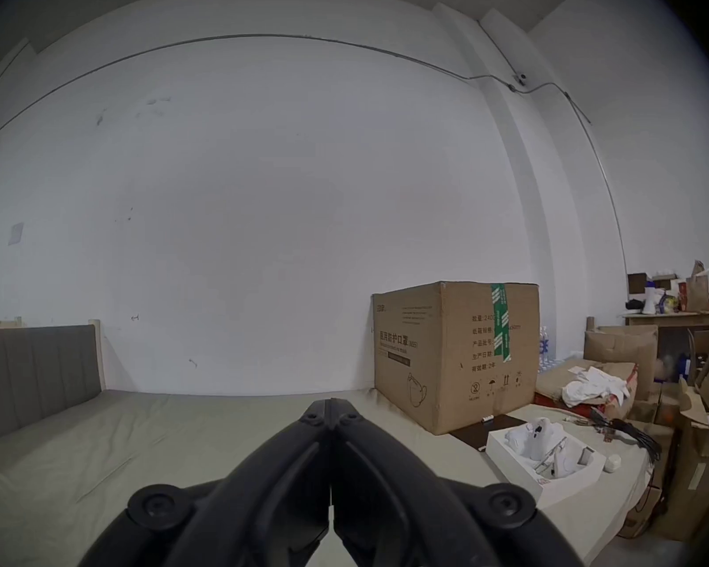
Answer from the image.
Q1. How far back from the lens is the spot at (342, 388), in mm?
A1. ~1219 mm

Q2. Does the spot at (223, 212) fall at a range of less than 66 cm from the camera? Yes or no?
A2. No

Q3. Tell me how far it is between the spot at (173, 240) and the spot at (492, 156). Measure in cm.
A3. ~241.9 cm

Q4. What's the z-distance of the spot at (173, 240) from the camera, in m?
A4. ~1.048 m

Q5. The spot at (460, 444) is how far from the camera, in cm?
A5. ~61.0 cm

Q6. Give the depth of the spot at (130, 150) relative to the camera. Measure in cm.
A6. ~99.1 cm

